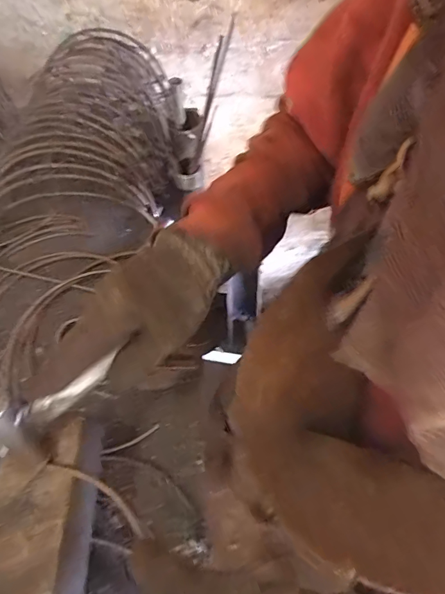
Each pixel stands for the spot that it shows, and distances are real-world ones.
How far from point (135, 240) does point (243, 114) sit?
0.420 m

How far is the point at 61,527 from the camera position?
29.8 centimetres

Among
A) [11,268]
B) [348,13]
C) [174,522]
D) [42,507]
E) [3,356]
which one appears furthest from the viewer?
[11,268]

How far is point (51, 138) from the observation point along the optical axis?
0.501 meters

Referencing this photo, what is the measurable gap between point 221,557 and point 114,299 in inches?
10.14

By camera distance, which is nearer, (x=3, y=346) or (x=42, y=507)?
(x=42, y=507)

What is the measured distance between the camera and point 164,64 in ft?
2.335

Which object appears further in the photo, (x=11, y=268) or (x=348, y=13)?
(x=11, y=268)

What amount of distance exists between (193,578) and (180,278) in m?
0.190

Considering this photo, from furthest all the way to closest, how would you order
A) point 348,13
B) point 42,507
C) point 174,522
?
1. point 174,522
2. point 42,507
3. point 348,13

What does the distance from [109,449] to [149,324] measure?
213 mm

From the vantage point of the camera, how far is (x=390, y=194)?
0.702ft

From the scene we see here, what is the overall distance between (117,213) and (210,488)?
405mm

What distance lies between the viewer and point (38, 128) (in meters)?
0.508

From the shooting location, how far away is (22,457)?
29.9 cm

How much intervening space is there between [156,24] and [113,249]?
1.429ft

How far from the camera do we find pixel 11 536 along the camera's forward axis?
0.295 meters

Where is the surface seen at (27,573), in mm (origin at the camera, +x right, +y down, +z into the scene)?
(-135, 189, 285)

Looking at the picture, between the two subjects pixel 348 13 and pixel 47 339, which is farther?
pixel 47 339

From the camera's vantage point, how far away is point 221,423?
469 millimetres

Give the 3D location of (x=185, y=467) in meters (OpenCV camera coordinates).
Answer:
(-0.041, 0.179, 0.445)

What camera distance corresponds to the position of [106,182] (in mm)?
531

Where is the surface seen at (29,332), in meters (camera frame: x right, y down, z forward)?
(-0.255, 0.046, 0.515)
